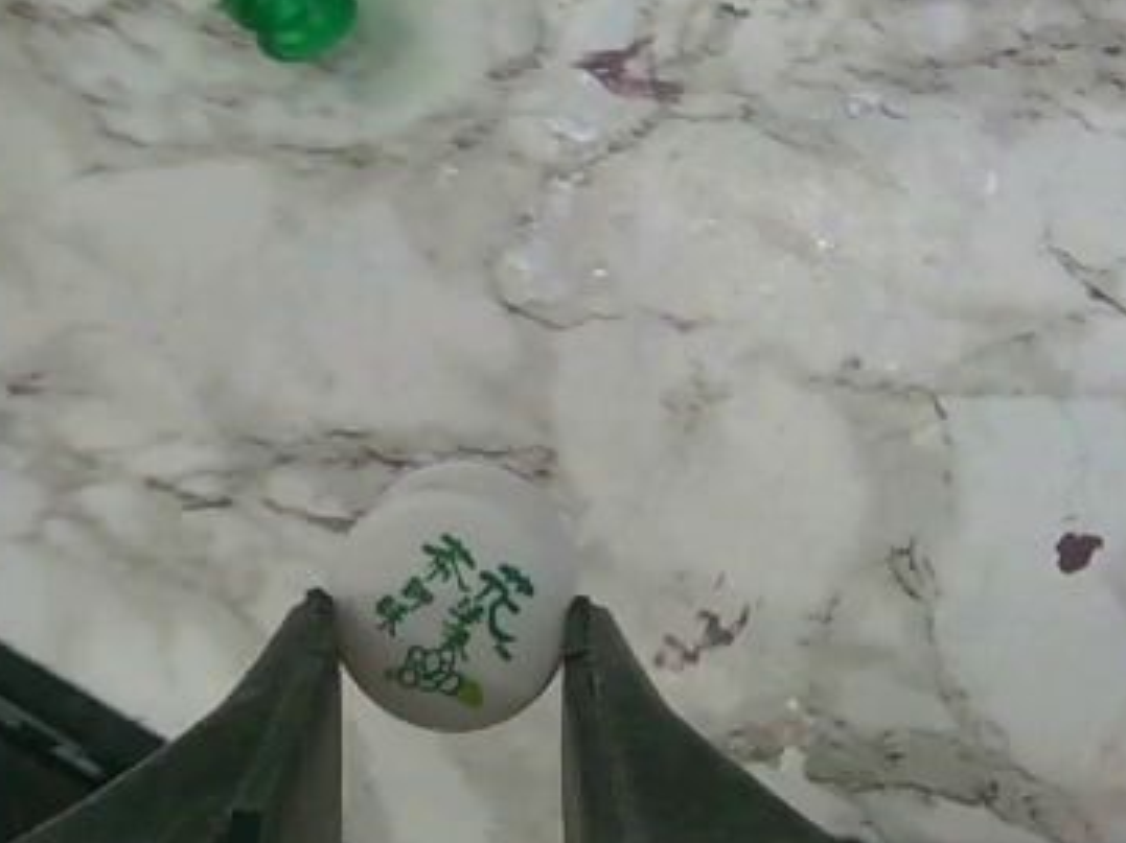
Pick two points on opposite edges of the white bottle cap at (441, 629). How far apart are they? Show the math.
Real span ≈ 3.3 cm
Endpoints: (417, 728), (484, 460)
Span in pixels = √((484 - 417)² + (728 - 460)²) = 276 px
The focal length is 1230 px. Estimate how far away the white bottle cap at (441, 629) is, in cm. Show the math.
Distance from the camera = focal length × real span / span in pixels = 1230 × 3.3 / 276 = 14.7 cm
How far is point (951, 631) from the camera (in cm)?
26.3
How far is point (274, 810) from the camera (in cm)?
8.7
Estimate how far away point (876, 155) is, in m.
0.268
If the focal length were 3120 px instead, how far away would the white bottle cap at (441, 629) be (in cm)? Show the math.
Distance from the camera = focal length × real span / span in pixels = 3120 × 3.3 / 276 = 37.3 cm
